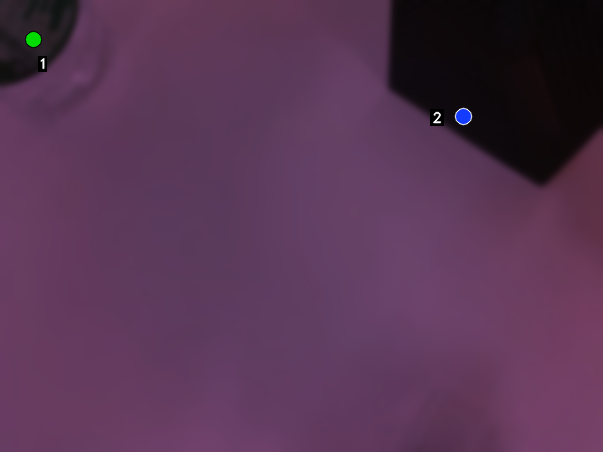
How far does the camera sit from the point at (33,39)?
202 mm
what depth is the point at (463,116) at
205 mm
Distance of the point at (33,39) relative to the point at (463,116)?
154 mm
